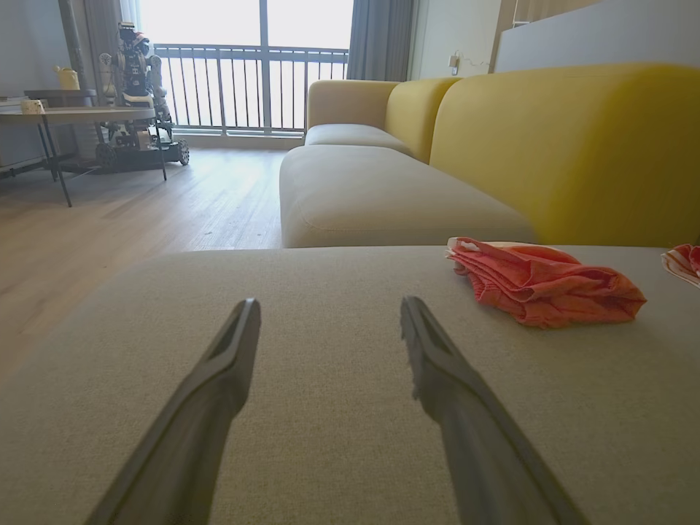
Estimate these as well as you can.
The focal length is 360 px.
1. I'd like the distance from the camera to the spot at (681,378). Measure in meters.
0.312
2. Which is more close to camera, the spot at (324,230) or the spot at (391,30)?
spot at (324,230)
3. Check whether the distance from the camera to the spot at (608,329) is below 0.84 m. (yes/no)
Yes.
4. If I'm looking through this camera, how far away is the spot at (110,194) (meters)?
2.107
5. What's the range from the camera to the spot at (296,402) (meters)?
0.265
